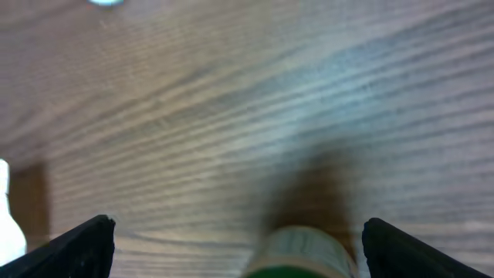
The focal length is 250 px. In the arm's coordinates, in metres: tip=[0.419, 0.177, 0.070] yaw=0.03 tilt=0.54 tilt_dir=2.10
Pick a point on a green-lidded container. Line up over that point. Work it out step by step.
Green-lidded container: at (301, 253)
Spot straight below the gripper: (276, 194)
Error right in the image ≈ 0.020 m
Error up in the image ≈ -0.017 m
Image right, in the arm's axes = (cos(yaw), sin(yaw)) = (cos(0.03), sin(0.03)) = (1.000, 0.030)
Image up, in the arm's axes = (-sin(yaw), cos(yaw)) = (-0.030, 1.000)
Move = error right * image right + error up * image up = 0.020 * (1.000, 0.030) + (-0.017) * (-0.030, 1.000) = (0.021, -0.016) m
Target = tip + move = (0.419, 0.177) + (0.021, -0.016) = (0.440, 0.161) m
Length of the move = sqrt(0.021^2 + (-0.016)^2) = 0.026 m
Lined up to begin with (within 0.02 m)? 0.026 >= 0.02, so no
